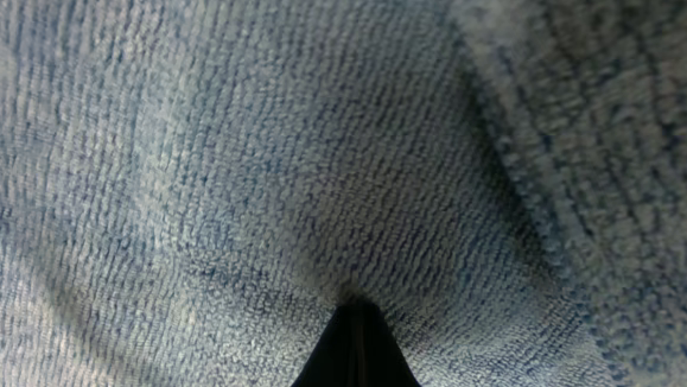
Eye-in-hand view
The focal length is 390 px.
The camera depth at the surface at 593,265 is 3.3 in.
The estimated distance from the surface at 490,113 to the surface at 226,154 is 2.1 in.
The surface at 317,258 is at a depth of 3.4 in.
The distance from the camera to the surface at 226,154 is 3.1 in.
The distance from the surface at 686,236 to the surface at 622,191 is 0.8 in.
From the viewpoint of this photo, the surface at 622,191 is 3.1 in away.
The segment joining the surface at 317,258 and the surface at 593,265 has a length of 2.5 in.
